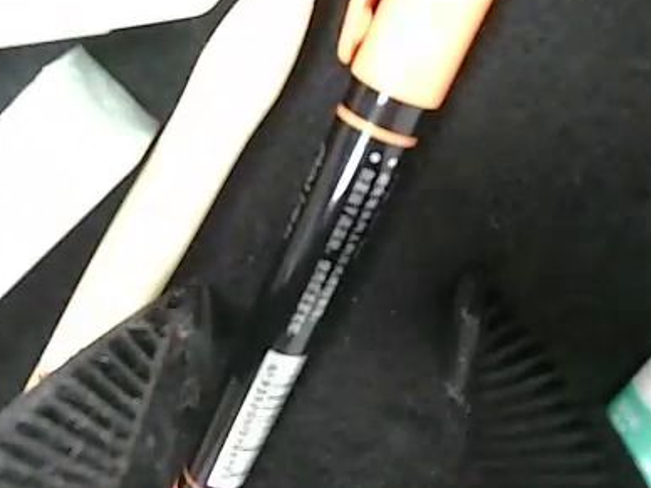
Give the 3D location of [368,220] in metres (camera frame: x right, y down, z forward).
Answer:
(0.006, -0.003, 0.113)

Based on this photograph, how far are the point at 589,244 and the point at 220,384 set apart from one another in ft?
0.214

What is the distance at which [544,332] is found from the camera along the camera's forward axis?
0.129m

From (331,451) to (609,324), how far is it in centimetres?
5.2

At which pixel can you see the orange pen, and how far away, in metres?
[361, 150], 0.107 metres

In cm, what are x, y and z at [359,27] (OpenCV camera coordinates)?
(0.5, -3.0, 10.4)

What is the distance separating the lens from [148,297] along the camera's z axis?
0.396 feet

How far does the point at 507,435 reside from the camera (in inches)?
3.83

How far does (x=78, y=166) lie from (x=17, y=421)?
0.113 ft

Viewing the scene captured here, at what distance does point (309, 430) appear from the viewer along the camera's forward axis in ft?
0.451

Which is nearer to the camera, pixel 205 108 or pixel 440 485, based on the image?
pixel 205 108

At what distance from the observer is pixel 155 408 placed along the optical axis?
0.344 ft

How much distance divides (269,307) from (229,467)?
0.107 feet

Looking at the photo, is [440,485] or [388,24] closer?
[388,24]

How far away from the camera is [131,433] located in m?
0.098

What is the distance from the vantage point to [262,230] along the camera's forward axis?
0.122m

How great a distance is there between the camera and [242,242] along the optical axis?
4.84 inches
